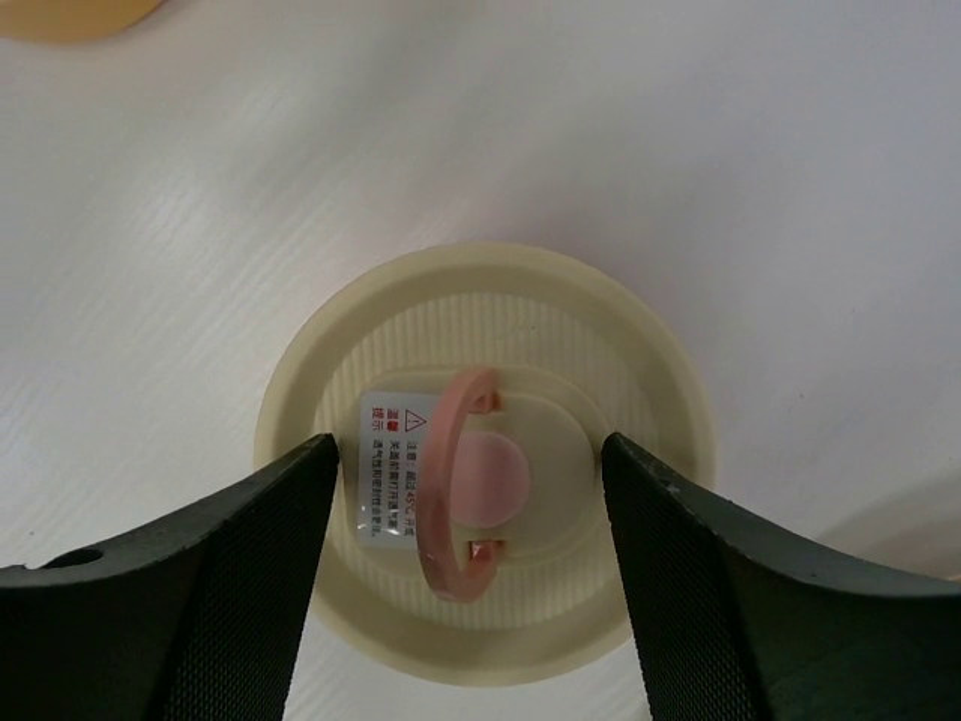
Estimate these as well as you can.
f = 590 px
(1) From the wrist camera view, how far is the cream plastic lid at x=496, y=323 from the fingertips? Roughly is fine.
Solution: about 3 cm
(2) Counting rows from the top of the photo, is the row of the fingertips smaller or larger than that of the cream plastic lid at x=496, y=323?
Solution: larger
